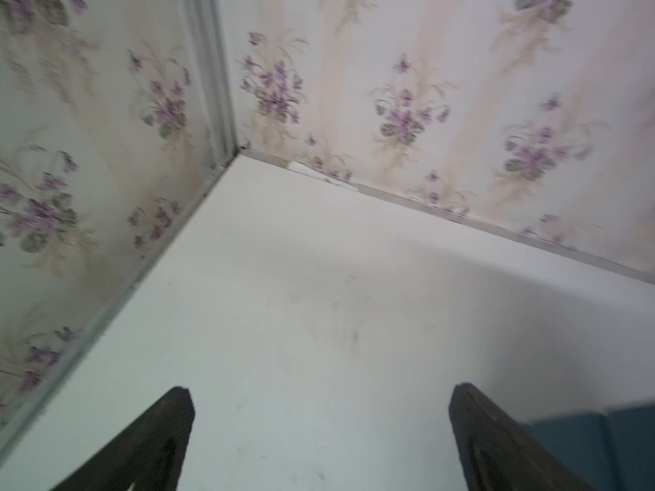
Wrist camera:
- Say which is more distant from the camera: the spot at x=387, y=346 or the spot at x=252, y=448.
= spot at x=387, y=346
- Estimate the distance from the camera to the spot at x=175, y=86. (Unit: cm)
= 40.5
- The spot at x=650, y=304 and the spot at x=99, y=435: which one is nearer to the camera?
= spot at x=99, y=435
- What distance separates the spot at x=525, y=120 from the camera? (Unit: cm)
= 39.9
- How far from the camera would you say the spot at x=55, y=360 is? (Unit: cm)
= 32.9
